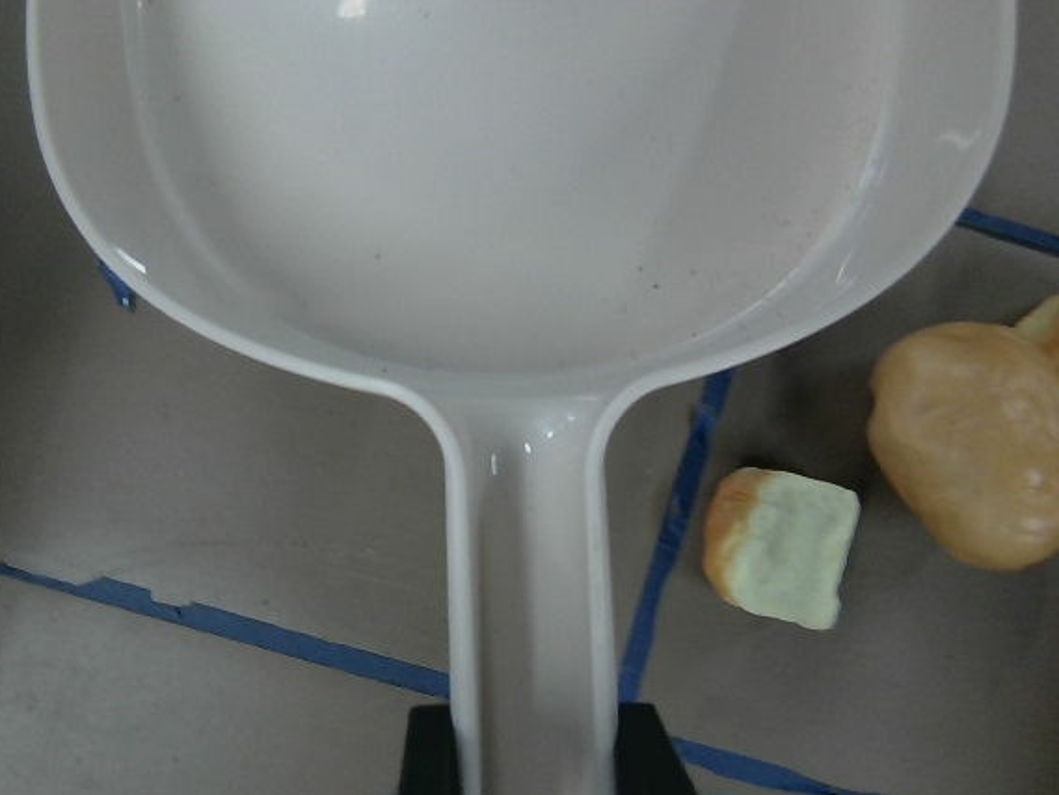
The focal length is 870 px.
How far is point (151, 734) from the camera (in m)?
0.376
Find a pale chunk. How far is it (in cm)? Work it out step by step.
Location: (778, 548)
Endpoints: (704, 530), (846, 560)
Span in the image = √((846 - 704)² + (560 - 530)²) = 145 px
True span ≈ 5.7 cm
Distance from the camera = focal length × true span / span in the image = 870 × 5.7 / 145 = 34.2 cm
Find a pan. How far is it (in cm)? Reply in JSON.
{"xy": [520, 166], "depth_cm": 22.4}
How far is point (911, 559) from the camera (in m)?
0.387
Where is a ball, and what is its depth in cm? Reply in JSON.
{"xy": [968, 447], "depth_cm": 32.6}
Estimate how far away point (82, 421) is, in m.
0.370
